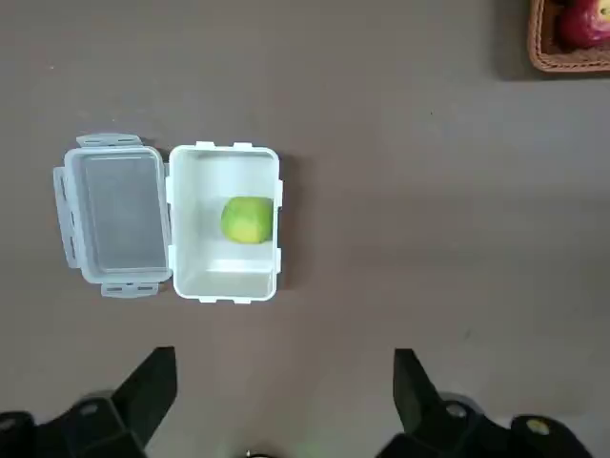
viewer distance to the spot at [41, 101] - 57.7cm.
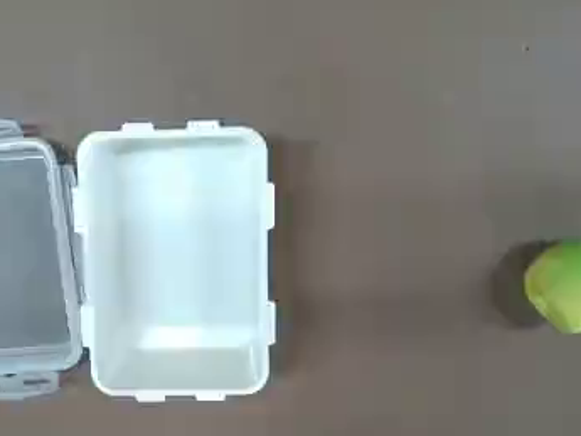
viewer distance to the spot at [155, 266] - 62.0cm.
